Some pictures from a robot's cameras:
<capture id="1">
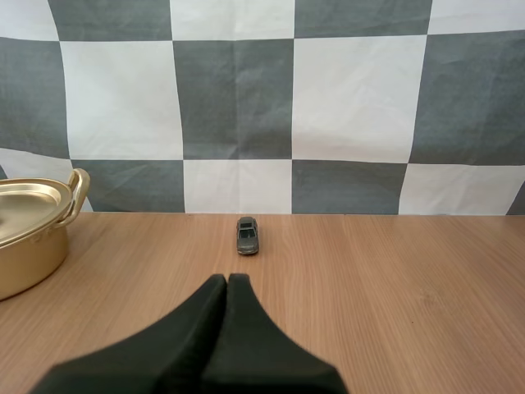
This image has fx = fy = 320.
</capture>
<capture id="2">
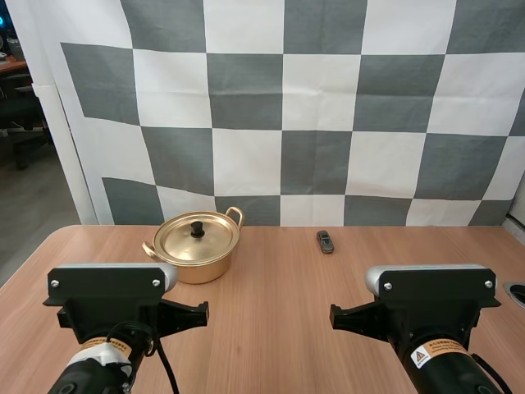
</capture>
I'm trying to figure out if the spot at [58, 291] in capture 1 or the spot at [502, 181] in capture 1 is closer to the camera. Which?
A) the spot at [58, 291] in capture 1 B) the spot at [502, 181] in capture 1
A

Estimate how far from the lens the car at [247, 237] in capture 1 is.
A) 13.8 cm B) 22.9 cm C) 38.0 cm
C

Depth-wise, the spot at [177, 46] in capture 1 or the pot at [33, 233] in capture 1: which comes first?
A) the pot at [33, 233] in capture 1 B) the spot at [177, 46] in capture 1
A

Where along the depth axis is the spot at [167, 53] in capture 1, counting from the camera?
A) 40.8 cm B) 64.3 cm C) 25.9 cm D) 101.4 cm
A

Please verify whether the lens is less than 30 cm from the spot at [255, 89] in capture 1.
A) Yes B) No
B

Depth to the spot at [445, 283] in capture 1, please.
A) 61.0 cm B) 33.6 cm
B

